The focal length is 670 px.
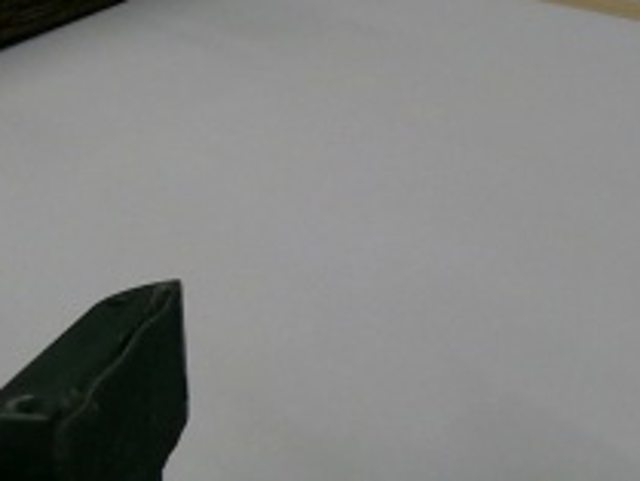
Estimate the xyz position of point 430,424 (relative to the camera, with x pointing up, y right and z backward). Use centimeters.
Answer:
(-5.5, 3.3, -19.5)

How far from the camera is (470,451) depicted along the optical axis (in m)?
0.19

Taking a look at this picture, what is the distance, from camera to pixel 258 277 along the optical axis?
25.3 cm

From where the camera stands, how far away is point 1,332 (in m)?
0.24

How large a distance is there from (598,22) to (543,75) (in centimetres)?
8.4

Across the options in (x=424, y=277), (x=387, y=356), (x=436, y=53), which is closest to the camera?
(x=387, y=356)

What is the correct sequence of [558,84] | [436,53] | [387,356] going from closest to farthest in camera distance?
1. [387,356]
2. [558,84]
3. [436,53]

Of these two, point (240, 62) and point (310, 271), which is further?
point (240, 62)

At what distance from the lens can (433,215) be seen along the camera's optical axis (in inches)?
10.76

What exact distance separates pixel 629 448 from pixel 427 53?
0.896 feet

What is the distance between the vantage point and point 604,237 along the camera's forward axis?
254 millimetres

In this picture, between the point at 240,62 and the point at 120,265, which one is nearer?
the point at 120,265

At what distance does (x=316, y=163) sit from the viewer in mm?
312

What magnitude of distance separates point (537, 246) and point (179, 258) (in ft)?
0.46

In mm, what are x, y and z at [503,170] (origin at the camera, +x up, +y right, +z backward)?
(31, 83, -295)

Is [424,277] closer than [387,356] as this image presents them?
No

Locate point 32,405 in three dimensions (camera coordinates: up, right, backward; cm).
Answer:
(-1.6, -2.8, -6.7)

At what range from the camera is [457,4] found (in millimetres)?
449

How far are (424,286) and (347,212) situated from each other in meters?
0.06

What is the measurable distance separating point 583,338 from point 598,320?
0.036 feet

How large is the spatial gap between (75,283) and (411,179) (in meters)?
0.14

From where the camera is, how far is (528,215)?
268mm

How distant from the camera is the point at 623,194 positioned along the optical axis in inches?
10.81
